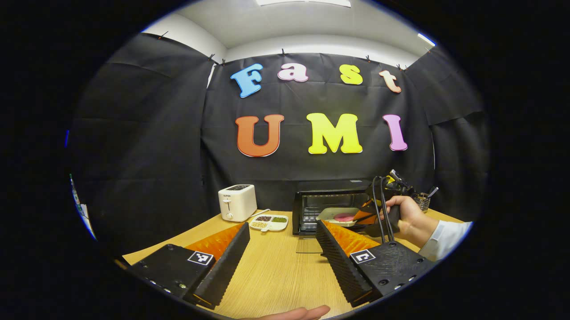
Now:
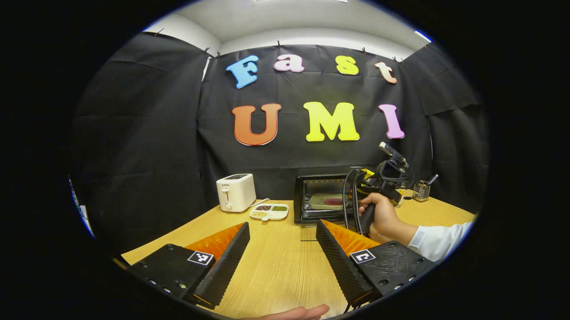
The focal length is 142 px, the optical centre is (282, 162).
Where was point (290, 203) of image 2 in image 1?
[289, 214]
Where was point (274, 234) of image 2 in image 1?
[272, 244]
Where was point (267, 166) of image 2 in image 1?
[269, 178]
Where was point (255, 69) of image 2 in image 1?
[259, 78]
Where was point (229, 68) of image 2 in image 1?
[233, 76]
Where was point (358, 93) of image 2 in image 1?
[361, 104]
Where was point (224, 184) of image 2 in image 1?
[225, 194]
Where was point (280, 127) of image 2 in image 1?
[283, 139]
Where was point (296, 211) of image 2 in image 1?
[295, 223]
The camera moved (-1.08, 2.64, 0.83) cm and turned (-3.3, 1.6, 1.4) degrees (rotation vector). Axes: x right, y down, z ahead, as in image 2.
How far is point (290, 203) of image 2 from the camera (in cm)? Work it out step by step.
In image 1: (289, 214)
Lens distortion: too large to triangulate
Depth ~ 63.7 cm
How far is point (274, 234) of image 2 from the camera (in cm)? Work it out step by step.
In image 1: (272, 244)
Lens distortion: too large to triangulate
Depth ~ 37.7 cm
